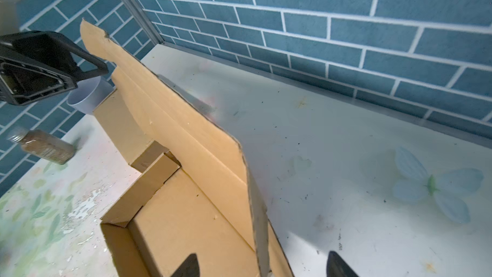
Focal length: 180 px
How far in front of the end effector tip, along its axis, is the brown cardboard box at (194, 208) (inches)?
8.5in
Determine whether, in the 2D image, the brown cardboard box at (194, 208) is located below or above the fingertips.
Above
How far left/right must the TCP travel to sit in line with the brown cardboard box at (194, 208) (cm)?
Left: 12.3cm
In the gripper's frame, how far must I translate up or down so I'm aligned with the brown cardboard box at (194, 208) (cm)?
Down: 15.4cm
